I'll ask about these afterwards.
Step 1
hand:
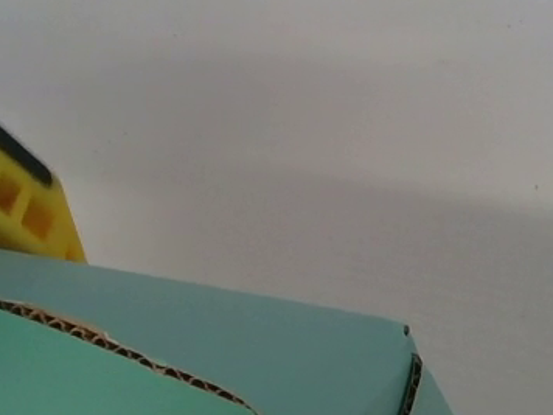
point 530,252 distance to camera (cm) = 21
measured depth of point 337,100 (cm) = 28
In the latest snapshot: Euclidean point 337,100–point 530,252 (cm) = 12
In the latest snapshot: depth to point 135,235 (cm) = 29
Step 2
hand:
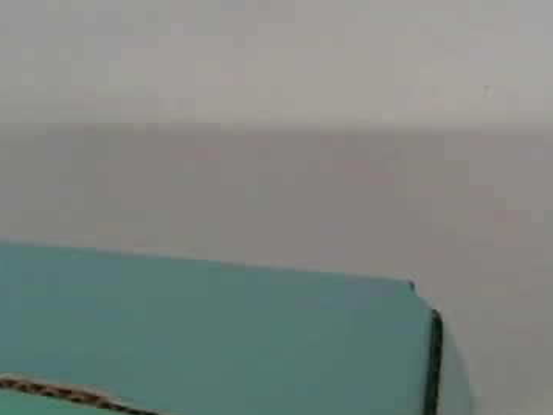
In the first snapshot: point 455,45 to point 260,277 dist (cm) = 13
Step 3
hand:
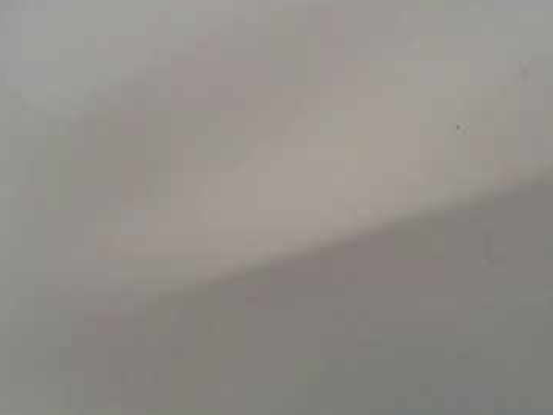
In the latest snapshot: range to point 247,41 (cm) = 30
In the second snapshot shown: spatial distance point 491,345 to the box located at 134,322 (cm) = 13
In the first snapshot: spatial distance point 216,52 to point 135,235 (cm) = 11
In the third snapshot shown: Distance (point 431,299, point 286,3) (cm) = 16
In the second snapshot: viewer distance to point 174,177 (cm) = 25
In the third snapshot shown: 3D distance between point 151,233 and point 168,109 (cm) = 7
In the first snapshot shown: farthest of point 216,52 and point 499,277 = point 216,52
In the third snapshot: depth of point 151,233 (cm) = 32
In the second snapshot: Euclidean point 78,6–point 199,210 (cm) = 13
